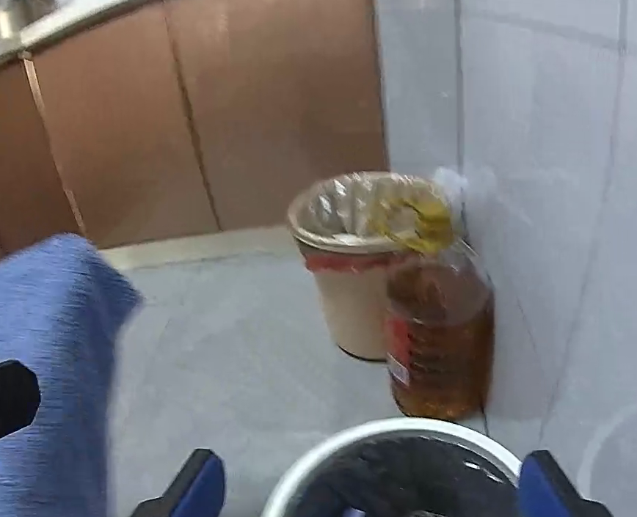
Which sits closer to the camera, the point at <613, 78> or the point at <87, 347>, in this frame? Reply in plain English.
From the camera's viewpoint, the closer of the point at <613, 78> and the point at <87, 347> is the point at <613, 78>.
Determine the additional camera distance of the point at <143, 240> over the point at <207, 25>. Reply in plain English.
Taking the point at <207, 25> as the reference, the point at <143, 240> is farther away by 346mm.
Find the distance between the point at <621, 127> and the point at <274, 297>. Reply in plain English.
Measured point to point, the point at <621, 127> and the point at <274, 297> are 905mm apart.
distance camera the point at <335, 218>
Reply in plain English.
In camera coordinates, the point at <335, 218> has a depth of 858mm.
Between the point at <143, 240> and the point at <87, 347>, how far is it? Reply in plain English.
The 3D distance between the point at <87, 347> and the point at <143, 240> comes to 1007mm.
Report the depth value at the point at <621, 127>. Reply in plain English.
The depth at the point at <621, 127> is 210mm.
